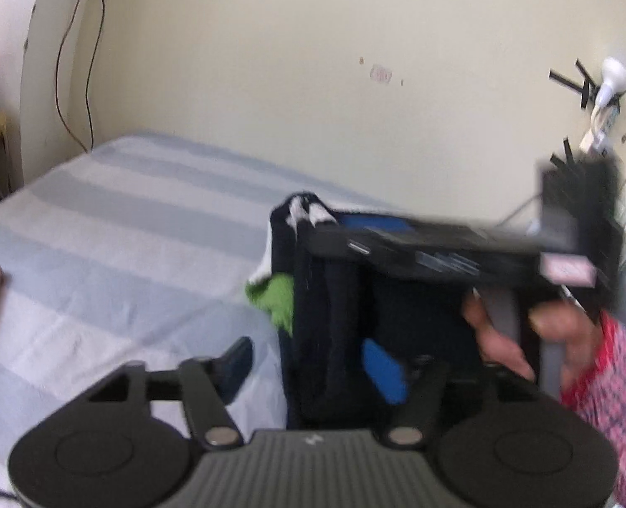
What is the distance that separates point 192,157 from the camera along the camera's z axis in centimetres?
49.9

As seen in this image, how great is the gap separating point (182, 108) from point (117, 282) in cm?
45.9

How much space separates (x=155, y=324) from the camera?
217 millimetres

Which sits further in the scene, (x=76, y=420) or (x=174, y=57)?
(x=174, y=57)

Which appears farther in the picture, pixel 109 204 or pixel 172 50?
pixel 172 50

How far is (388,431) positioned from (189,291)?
0.769 feet

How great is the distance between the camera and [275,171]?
1.823 ft

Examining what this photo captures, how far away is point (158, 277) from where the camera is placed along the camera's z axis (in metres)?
0.26

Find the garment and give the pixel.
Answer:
(326,318)

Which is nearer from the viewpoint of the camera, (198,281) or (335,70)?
(198,281)

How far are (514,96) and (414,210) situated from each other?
0.33m

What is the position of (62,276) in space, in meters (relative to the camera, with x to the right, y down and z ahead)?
(-0.219, 0.015, 0.211)

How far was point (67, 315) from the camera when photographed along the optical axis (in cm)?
18.5

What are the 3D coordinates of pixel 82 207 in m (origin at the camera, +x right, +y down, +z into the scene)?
(-0.267, -0.058, 0.292)

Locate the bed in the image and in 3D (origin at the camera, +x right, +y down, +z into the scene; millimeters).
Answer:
(117,234), at (-201, -23, 280)

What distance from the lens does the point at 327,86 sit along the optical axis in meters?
0.52

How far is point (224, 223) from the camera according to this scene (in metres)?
0.36

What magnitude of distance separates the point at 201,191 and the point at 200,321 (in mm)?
231

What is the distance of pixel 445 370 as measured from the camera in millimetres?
89
